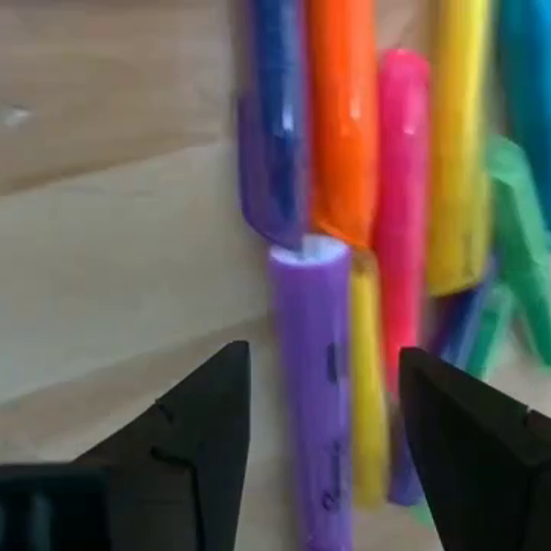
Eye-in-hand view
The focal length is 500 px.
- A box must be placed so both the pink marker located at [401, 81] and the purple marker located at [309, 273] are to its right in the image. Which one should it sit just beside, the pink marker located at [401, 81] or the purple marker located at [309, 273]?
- the purple marker
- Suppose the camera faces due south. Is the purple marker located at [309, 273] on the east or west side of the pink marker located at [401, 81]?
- east
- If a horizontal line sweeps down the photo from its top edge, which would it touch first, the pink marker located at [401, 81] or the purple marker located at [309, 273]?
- the pink marker
